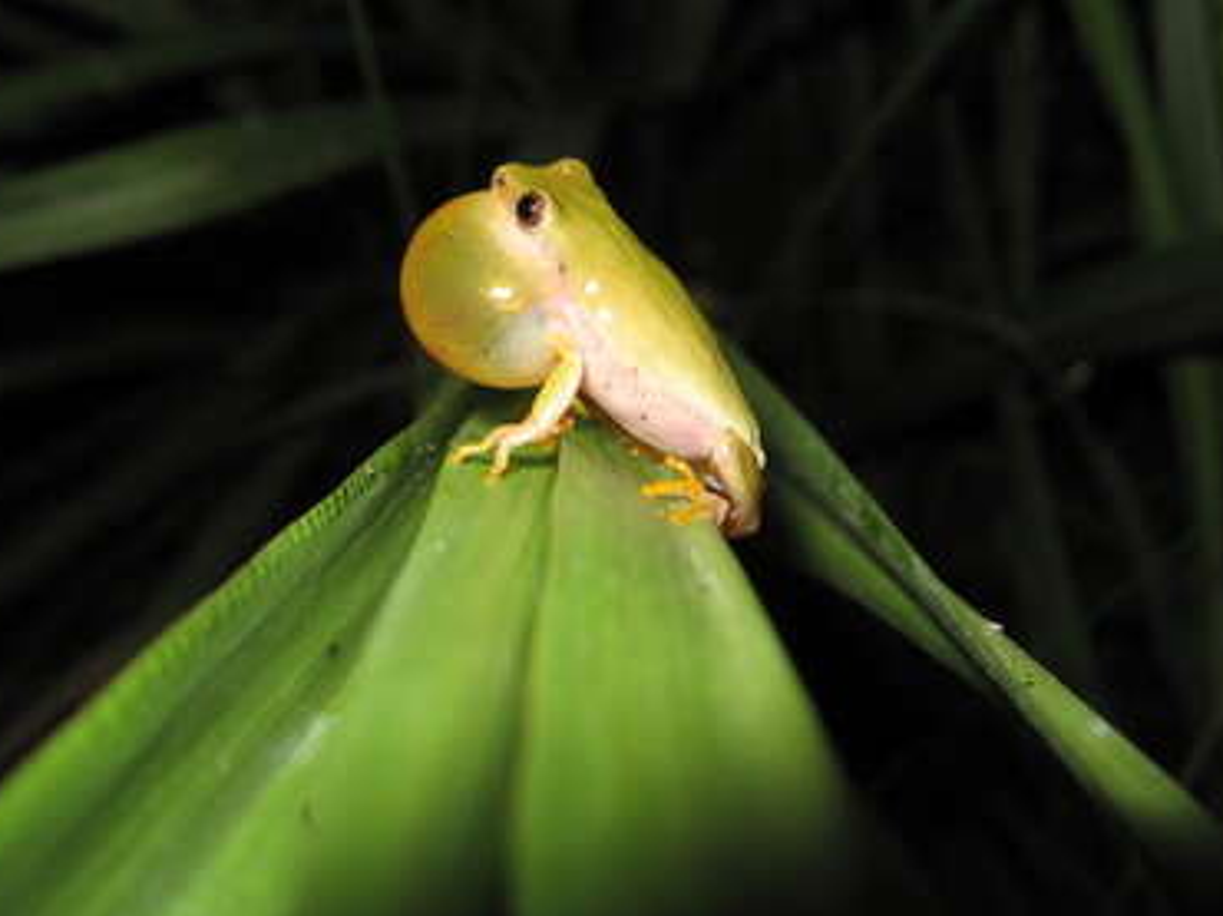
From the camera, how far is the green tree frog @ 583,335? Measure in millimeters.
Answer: 83 mm
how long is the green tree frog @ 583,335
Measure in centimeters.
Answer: 2.5 cm
